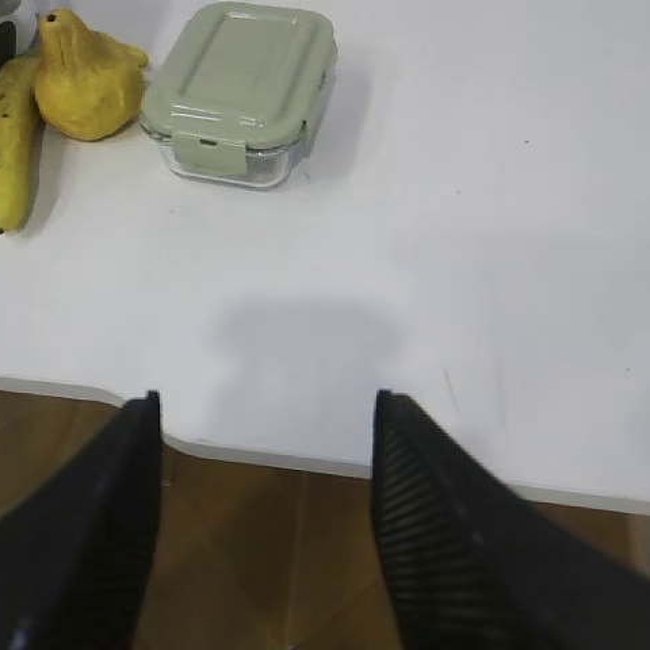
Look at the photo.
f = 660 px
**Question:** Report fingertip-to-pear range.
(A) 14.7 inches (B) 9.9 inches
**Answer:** A

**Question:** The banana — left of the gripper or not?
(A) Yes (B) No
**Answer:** A

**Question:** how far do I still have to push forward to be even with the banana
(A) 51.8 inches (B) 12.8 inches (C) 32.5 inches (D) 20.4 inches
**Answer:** B

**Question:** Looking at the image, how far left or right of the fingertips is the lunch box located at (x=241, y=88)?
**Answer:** 0.3 inches to the left

